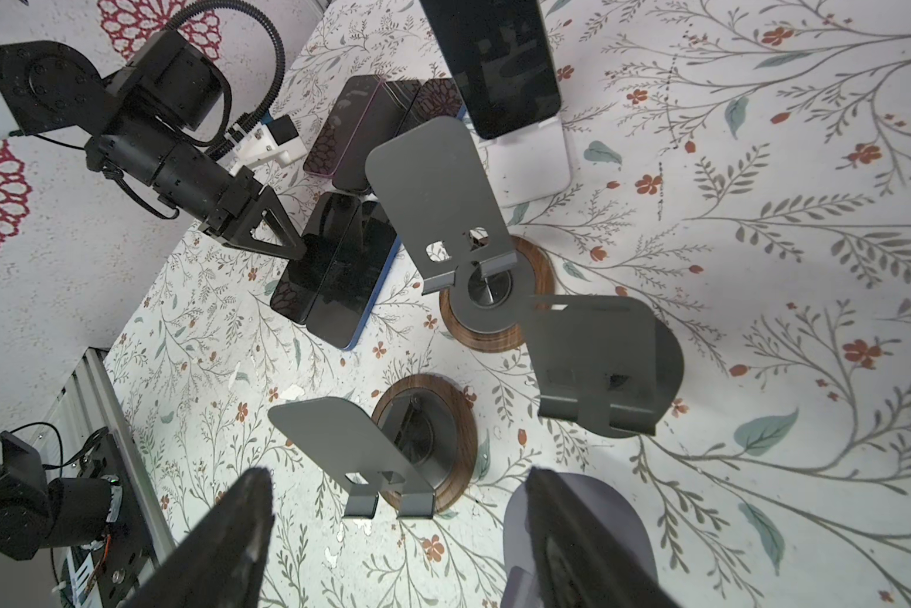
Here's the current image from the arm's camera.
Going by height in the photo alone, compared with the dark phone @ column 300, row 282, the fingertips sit lower.
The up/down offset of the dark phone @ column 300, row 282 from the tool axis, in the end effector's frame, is 12.7 cm down.
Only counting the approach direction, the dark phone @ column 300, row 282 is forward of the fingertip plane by 32.6 cm.
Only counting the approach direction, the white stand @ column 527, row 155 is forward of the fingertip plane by 28.5 cm.
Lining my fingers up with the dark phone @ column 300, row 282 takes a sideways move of 10.7 cm to the left.
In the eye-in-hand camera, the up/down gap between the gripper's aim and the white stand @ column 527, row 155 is 1.3 cm up.
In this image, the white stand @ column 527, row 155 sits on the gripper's right.
